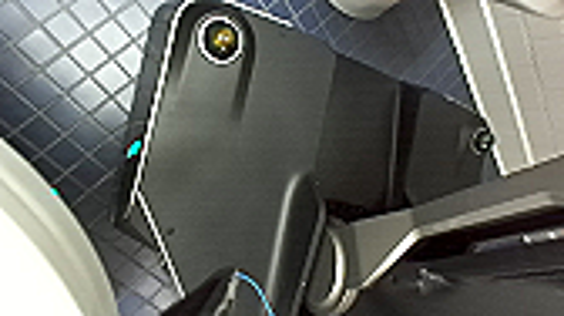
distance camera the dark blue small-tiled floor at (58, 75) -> 52.2 cm
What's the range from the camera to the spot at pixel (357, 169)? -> 50.7 cm
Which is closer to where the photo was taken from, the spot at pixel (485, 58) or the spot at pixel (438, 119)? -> the spot at pixel (438, 119)
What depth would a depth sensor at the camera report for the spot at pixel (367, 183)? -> 51.8 cm
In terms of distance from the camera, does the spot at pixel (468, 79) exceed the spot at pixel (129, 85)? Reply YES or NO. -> YES
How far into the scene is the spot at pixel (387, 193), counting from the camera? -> 53.8 cm
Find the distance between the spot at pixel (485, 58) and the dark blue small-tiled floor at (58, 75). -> 110.6 cm
